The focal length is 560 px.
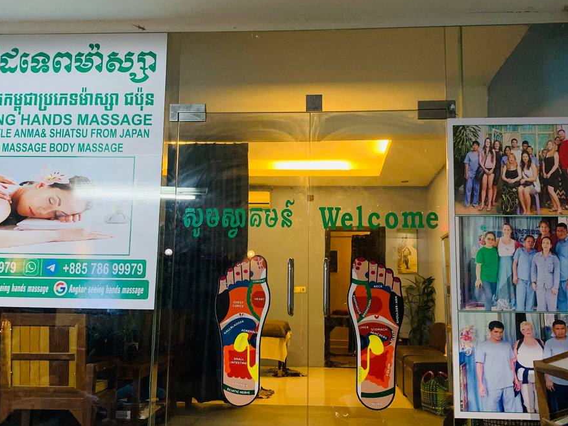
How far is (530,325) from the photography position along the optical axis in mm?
2995

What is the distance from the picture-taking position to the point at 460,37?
328 cm

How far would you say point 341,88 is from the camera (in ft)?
11.0

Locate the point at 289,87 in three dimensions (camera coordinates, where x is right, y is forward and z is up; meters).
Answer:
(0.03, 3.40, 0.76)

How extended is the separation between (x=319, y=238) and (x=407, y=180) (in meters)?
0.60

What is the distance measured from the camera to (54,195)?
328 centimetres

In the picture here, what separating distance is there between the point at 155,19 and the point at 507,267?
97.5 inches

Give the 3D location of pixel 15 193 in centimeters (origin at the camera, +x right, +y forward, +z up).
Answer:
(-157, 330, 12)

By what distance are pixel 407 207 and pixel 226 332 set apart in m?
1.26

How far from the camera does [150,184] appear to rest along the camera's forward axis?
3.26 metres

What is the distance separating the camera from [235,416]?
124 inches

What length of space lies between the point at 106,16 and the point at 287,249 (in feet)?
5.68

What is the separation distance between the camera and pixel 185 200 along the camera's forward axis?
3293mm

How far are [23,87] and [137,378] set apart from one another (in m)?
1.86

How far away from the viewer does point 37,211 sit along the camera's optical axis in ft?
10.7

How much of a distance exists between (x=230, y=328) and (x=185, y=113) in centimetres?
130

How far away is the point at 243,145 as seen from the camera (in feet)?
10.9

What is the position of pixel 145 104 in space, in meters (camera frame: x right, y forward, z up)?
(-0.82, 3.33, 0.65)
